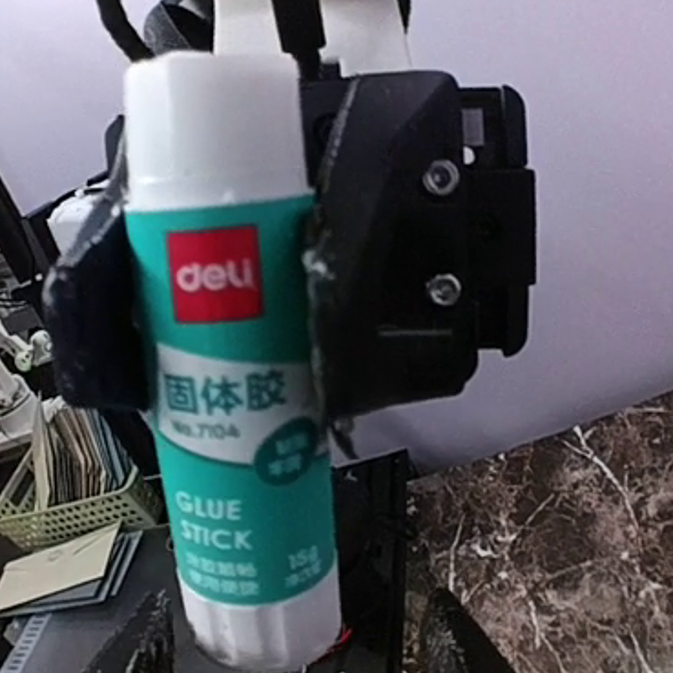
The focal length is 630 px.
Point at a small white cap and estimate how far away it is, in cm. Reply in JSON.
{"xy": [212, 121], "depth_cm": 6.1}
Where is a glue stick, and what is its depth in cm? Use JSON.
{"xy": [221, 197], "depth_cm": 6.1}
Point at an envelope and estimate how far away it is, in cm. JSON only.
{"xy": [79, 562], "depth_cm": 72.0}
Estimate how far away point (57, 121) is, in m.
0.592
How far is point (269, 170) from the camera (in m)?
0.063
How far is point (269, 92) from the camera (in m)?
0.063
